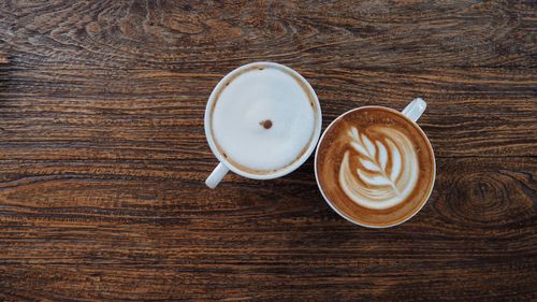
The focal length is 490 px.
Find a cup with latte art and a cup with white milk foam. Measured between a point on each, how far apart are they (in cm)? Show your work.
Cup with latte art: pixel (376, 164), depth ~ 38.6 cm
Cup with white milk foam: pixel (261, 121), depth ~ 36.5 cm
Difference in the image plane ~ 9.6 cm
Depth difference = 38.6 - 36.5 = 2.1 cm
Straight-line distance = sqrt(difference in the image plane**2 + depth difference**2) = sqrt(9.6**2 + 2.1**2) = 9.8 cm
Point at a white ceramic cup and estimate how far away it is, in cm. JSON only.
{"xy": [412, 118], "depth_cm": 40.0}
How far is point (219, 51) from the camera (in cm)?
43.4
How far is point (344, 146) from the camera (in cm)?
38.4
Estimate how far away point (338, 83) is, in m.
0.43
